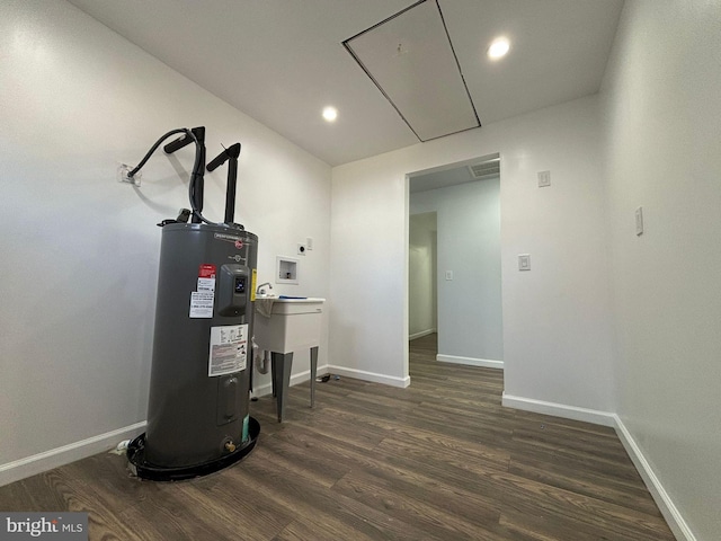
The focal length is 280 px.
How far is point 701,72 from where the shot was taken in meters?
0.83

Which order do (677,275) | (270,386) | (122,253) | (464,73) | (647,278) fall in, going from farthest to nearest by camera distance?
(270,386) > (464,73) > (122,253) > (647,278) > (677,275)

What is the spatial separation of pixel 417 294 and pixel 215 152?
483cm

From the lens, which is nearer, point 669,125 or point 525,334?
point 669,125

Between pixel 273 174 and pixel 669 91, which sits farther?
pixel 273 174

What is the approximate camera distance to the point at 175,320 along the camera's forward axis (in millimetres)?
1390

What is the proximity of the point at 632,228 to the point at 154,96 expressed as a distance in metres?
2.97

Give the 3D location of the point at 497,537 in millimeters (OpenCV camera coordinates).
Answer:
(500, 974, 1025)

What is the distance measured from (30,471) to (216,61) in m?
2.50

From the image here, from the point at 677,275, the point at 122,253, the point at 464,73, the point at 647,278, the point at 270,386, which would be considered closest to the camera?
the point at 677,275

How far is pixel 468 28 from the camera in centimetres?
162

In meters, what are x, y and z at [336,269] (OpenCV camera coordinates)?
(-0.28, -0.01, 3.28)

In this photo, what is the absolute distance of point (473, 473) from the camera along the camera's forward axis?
140cm

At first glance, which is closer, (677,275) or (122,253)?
(677,275)

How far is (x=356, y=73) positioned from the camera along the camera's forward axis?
6.53ft

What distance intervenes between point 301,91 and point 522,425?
9.64ft

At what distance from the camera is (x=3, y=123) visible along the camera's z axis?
131 cm

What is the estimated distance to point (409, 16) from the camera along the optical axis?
156 centimetres

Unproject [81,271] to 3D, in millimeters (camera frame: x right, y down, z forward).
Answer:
(-1506, 3, 1516)

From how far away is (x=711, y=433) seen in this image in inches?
31.8

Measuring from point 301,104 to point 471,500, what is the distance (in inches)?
110

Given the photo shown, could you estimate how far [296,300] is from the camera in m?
2.05

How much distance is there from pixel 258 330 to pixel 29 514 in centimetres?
127
